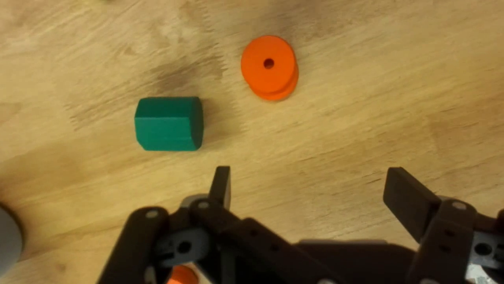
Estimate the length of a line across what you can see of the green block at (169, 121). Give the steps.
True size: about 3.7 cm
Edges: (169, 97), (169, 151)
Size in the image = 151 - 97 = 54 px
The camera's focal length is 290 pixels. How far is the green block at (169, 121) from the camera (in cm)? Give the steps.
Depth = focal length * true size / size in the image = 290 * 3.7 / 54 = 19.9 cm
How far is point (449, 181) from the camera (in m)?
0.224
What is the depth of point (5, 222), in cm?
24.7
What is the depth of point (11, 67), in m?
0.227
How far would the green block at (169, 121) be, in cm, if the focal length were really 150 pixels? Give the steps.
Depth = focal length * true size / size in the image = 150 * 3.7 / 54 = 10.3 cm
